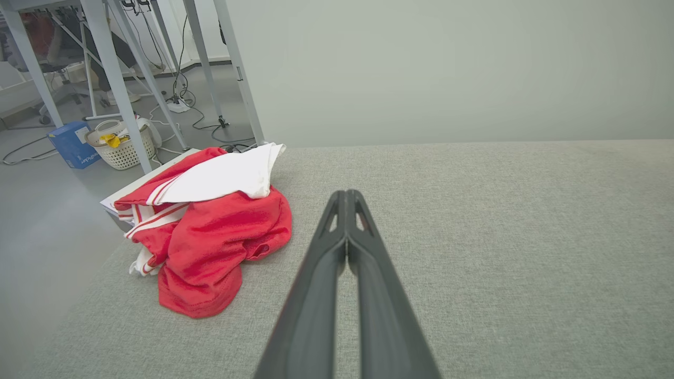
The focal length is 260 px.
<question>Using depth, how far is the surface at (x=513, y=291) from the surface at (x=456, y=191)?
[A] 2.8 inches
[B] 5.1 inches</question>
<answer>[B]</answer>
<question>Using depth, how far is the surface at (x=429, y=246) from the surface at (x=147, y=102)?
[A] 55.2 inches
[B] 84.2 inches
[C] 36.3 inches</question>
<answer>[B]</answer>
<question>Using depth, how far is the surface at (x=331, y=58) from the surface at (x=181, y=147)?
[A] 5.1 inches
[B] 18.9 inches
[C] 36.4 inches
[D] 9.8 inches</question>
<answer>[C]</answer>
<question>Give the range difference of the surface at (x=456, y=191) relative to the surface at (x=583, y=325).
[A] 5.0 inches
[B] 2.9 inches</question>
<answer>[A]</answer>
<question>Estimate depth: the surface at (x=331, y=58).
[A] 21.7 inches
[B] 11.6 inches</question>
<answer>[A]</answer>
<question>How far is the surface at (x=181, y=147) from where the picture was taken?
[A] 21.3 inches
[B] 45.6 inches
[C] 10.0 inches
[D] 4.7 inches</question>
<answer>[B]</answer>
